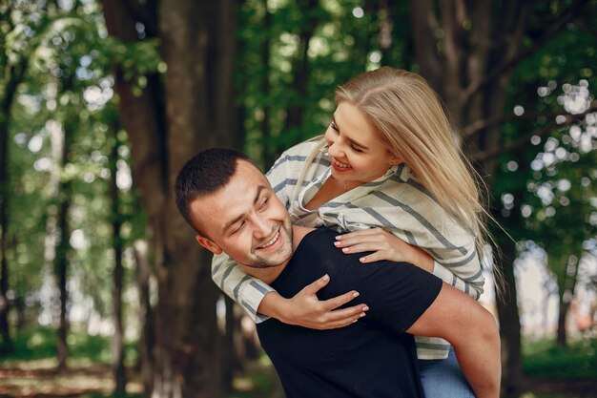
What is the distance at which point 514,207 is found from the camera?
14.5 m

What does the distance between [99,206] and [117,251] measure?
16.2m

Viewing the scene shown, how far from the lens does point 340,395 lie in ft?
7.80

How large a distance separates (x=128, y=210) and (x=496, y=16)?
343 inches

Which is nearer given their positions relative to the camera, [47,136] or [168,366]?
[168,366]

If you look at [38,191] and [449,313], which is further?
[38,191]

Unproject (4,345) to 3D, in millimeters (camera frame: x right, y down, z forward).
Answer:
(-10274, 5128, 25469)

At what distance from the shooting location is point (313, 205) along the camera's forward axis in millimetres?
2672

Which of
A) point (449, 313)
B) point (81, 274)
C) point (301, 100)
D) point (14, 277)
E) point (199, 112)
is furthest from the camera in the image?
point (81, 274)

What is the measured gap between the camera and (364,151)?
2.38 meters

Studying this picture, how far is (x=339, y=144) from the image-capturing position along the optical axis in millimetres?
2432

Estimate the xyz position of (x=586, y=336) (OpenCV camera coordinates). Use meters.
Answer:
(4.47, 2.13, 11.30)

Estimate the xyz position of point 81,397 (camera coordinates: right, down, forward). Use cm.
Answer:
(-521, 476, 1752)

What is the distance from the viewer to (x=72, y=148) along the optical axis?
20.4 meters

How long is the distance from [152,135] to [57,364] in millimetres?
18151

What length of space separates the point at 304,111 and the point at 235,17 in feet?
18.9

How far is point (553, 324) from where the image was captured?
152 ft

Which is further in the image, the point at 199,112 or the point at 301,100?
the point at 301,100

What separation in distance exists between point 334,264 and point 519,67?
11.1 m

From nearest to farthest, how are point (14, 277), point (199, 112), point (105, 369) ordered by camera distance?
point (199, 112)
point (105, 369)
point (14, 277)

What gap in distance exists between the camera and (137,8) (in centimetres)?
779

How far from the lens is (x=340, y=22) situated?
1500cm

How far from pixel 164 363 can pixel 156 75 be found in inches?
122
